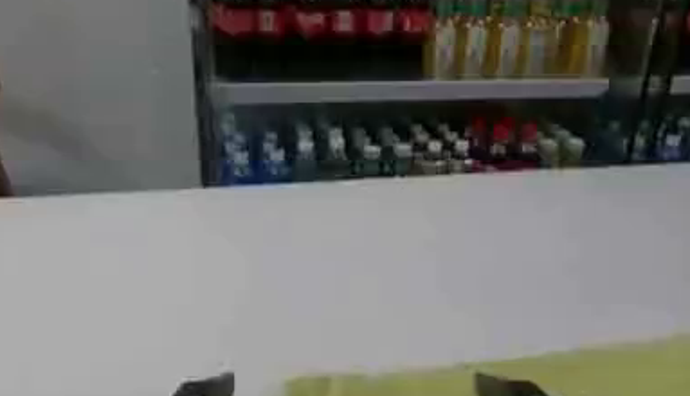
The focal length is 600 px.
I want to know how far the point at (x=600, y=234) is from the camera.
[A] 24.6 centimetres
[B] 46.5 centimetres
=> [B]
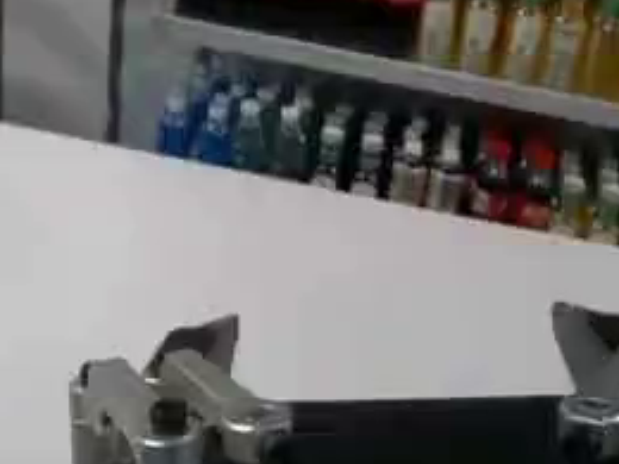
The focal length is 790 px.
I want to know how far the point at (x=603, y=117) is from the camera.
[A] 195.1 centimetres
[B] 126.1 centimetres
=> [B]
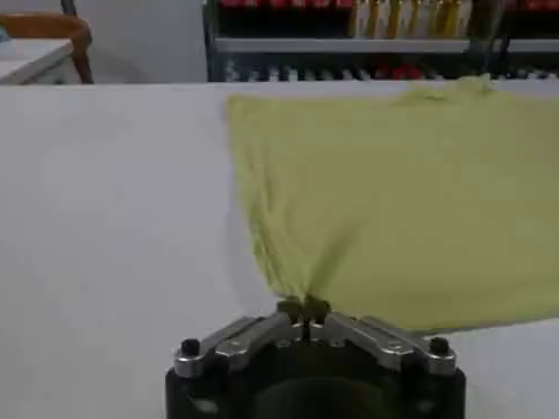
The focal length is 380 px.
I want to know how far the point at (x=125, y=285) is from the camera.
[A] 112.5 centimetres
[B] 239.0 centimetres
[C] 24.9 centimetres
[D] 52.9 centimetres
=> [C]
